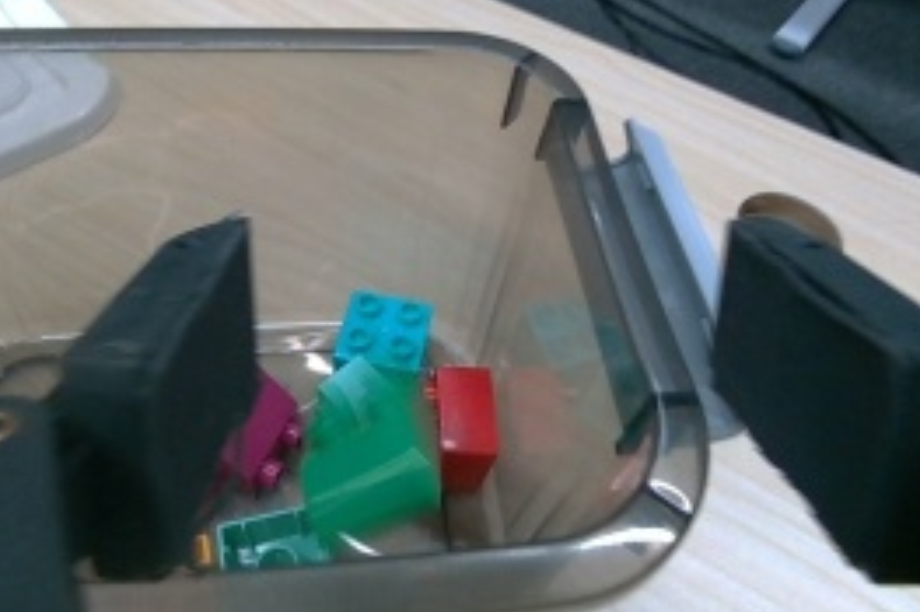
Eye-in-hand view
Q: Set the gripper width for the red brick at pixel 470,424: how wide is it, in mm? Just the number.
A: 20
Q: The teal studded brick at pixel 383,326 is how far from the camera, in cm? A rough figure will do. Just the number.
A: 28
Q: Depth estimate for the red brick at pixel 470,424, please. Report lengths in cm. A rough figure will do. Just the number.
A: 25
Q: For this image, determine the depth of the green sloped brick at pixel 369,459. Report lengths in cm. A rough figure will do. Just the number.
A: 24
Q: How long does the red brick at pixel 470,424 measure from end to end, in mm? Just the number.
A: 42
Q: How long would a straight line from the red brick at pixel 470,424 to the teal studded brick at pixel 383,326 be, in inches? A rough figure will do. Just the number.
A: 2
